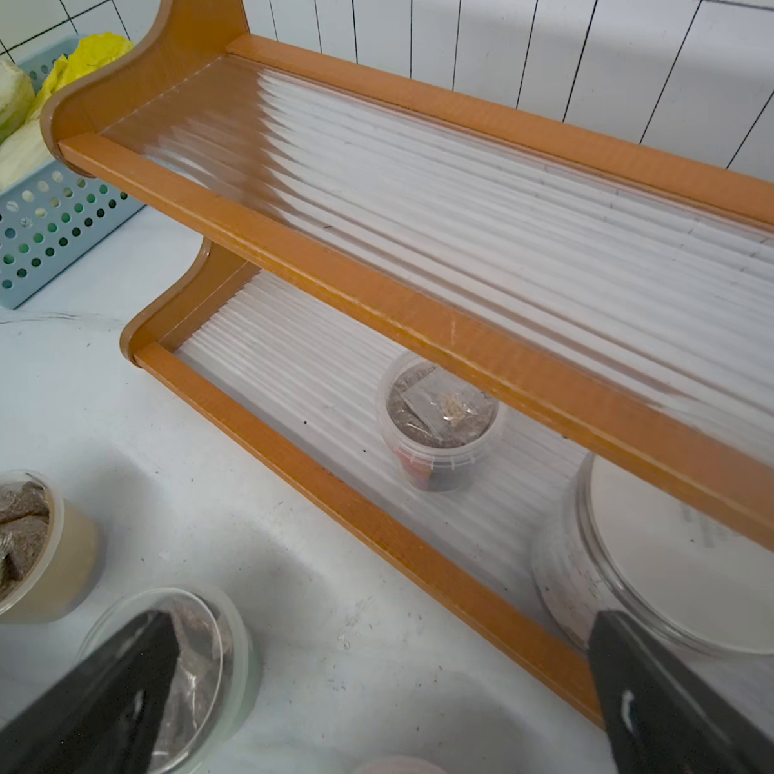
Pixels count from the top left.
Given the gripper's current pointing direction, how far ahead of the fingertips is the white-lidded jar located at (435, 469)? Measure in mm.
130 mm

Give the horizontal offset in the image from the fingertips to the white-lidded jar located at (435, 469). Measure in mm.
Right: 26 mm

